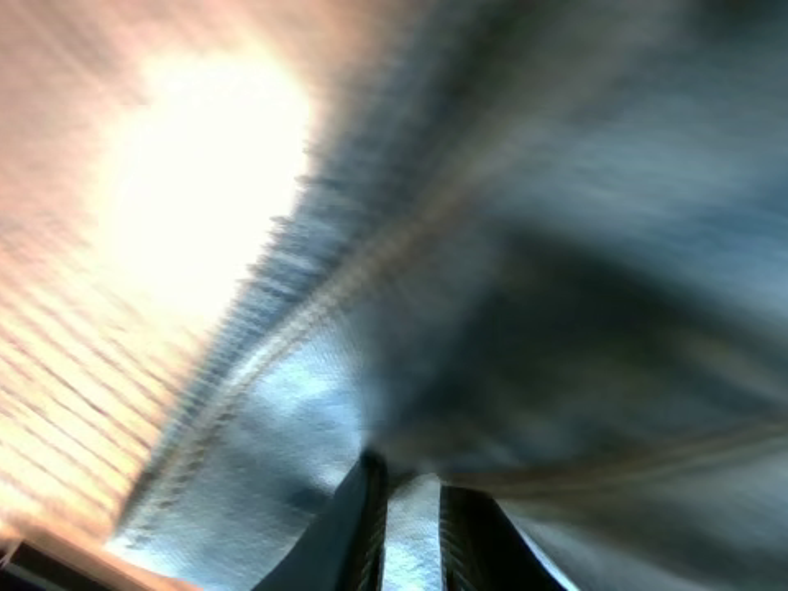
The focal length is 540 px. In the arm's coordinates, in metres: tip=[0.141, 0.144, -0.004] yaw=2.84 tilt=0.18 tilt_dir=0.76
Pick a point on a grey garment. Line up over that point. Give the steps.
Grey garment: at (613, 329)
Spot straight below the gripper: (413, 457)
Offset right in the image ≈ 0.029 m
Offset up in the image ≈ 0.033 m
Image right, in the arm's axes = (cos(yaw), sin(yaw)) = (cos(2.84), sin(2.84)) = (-0.955, 0.297)
Image up, in the arm's axes = (-sin(yaw), cos(yaw)) = (-0.297, -0.955)
Move = offset right × image right + offset up × image up = 0.029 × (-0.955, 0.297) + 0.033 × (-0.297, -0.955) = (-0.037, -0.023) m
Goal = tip + move = (0.141, 0.144) + (-0.037, -0.023) = (0.104, 0.121) m
Length of the move = √((-0.037)² + (-0.023)²) = 0.044 m
Lined up before the move (within 0.02 m)? 0.044 ≥ 0.02, so no
